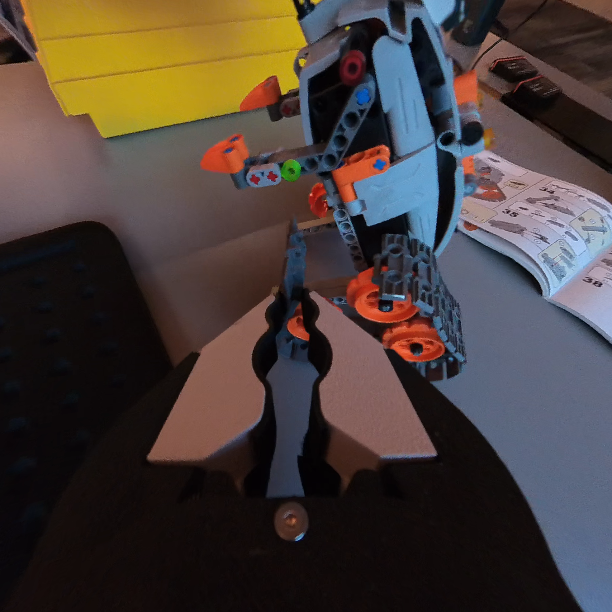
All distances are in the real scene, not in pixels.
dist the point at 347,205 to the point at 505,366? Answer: That's roughly 16.5 centimeters.
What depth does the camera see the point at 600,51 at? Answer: That's 268.2 centimeters.
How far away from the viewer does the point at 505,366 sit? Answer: 20.5 centimeters, roughly.
